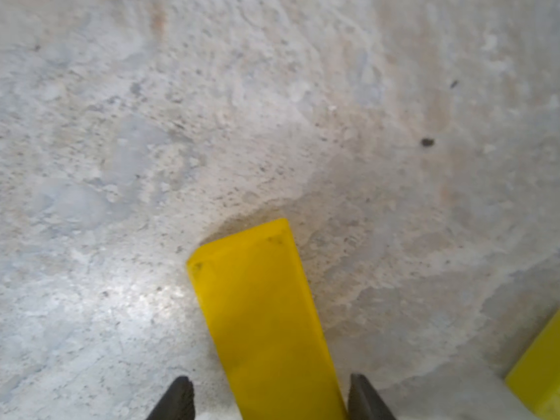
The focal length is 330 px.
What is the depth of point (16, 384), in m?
0.116
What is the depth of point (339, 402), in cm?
9.1
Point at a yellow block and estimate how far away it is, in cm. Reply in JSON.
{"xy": [275, 296], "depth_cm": 9.1}
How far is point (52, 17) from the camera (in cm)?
9.5
